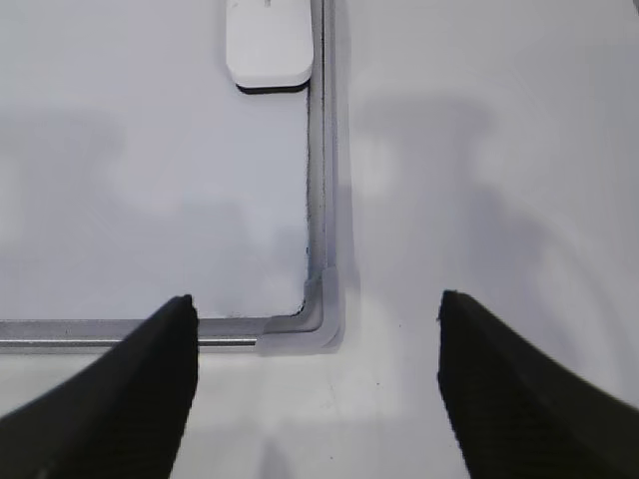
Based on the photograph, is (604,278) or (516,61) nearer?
(604,278)

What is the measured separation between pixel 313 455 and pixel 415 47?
31.7cm

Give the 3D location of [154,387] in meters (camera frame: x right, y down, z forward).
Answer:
(-0.031, 0.031, 0.092)

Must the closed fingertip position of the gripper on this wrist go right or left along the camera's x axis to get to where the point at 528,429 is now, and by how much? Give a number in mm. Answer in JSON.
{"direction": "right", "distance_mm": 33}

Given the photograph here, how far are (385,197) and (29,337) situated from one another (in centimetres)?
23.7

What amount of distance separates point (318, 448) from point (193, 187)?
184 mm

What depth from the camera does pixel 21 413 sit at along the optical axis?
0.072 meters

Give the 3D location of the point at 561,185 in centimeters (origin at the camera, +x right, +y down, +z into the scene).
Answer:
(17.2, -2.6, 35.3)

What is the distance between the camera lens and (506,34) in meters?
0.418

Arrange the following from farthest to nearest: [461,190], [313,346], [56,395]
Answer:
[461,190], [313,346], [56,395]

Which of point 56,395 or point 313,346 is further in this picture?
point 313,346

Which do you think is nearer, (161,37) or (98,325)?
(98,325)

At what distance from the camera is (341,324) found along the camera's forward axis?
0.305 m

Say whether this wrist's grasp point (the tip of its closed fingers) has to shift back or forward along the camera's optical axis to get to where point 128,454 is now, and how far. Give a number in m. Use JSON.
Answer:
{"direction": "back", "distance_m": 0.041}

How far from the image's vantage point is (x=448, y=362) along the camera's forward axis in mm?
114

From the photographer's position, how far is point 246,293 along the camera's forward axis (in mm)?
304

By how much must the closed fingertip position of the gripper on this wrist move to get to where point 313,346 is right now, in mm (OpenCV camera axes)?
(-4, 46, 158)

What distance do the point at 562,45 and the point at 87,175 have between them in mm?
388

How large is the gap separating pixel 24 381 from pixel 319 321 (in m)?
0.173

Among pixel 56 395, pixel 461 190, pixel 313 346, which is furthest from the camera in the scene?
pixel 461 190

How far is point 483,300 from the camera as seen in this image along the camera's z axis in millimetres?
313

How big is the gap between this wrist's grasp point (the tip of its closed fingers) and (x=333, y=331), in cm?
16.6

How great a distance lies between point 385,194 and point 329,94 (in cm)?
9.2

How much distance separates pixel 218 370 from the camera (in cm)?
29.0

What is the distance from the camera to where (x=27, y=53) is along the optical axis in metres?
0.388

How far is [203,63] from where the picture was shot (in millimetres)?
387

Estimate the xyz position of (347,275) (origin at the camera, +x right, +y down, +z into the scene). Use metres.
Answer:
(0.017, 0.036, 0.320)
